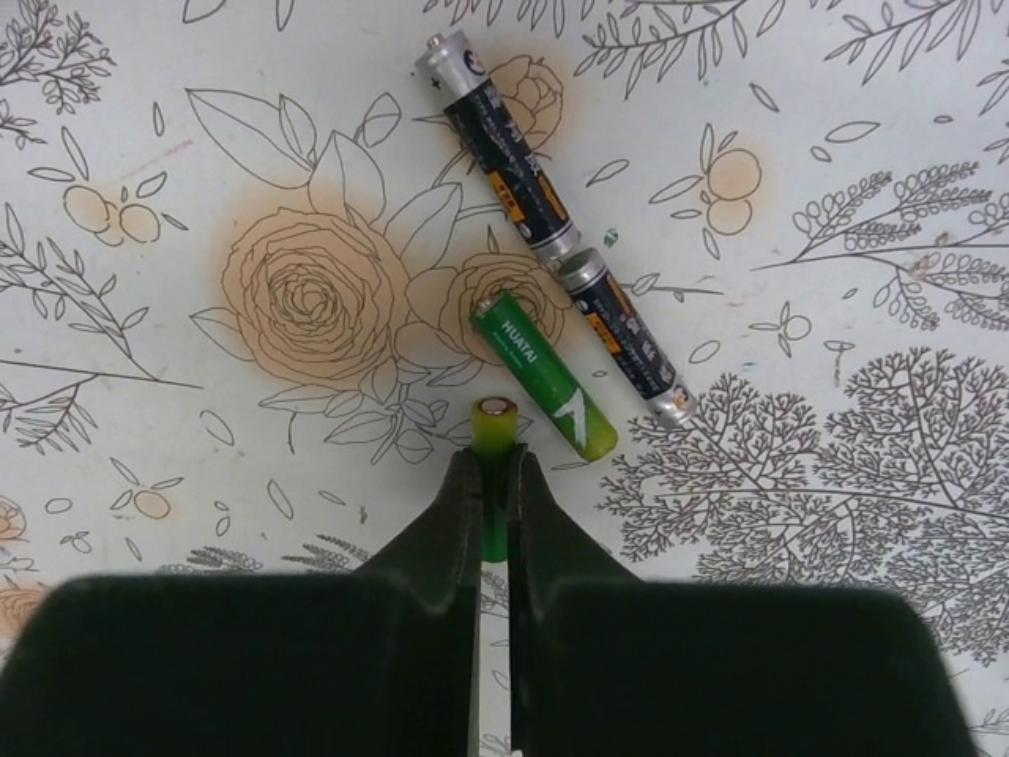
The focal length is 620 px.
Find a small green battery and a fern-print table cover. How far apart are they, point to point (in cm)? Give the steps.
Small green battery: at (498, 319), depth: about 12.4 cm
Fern-print table cover: at (254, 237), depth: about 12.7 cm
Difference in the image plane: about 5.3 cm
Depth difference = 12.7 - 12.4 = 0.3 cm
Total distance = sqrt(difference in the image plane^2 + depth difference^2) = sqrt(5.3^2 + 0.3^2) = 5.3 cm
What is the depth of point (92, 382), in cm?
14.4
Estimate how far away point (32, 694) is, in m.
0.03
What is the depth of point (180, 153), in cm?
11.9
